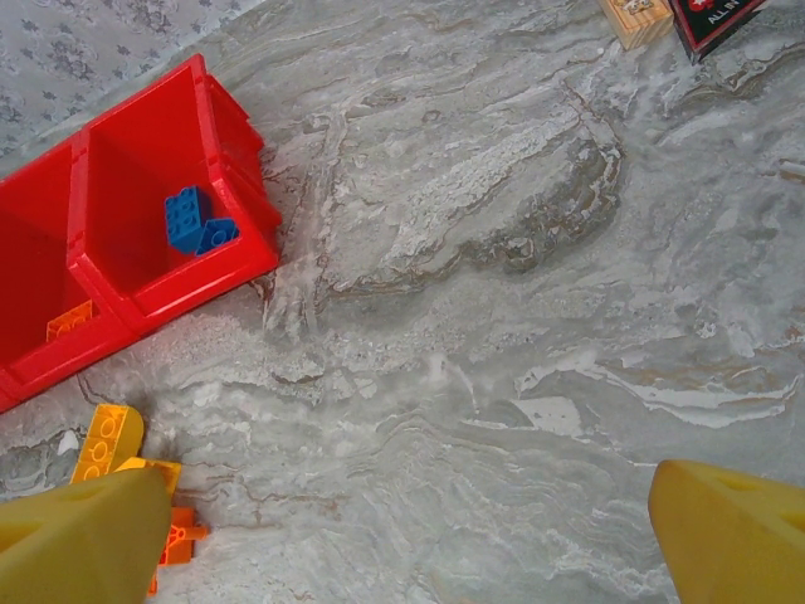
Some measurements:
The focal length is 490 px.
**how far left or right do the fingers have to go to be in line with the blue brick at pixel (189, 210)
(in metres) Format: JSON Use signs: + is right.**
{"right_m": -0.172}

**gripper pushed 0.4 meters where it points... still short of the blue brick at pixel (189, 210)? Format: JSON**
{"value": false}

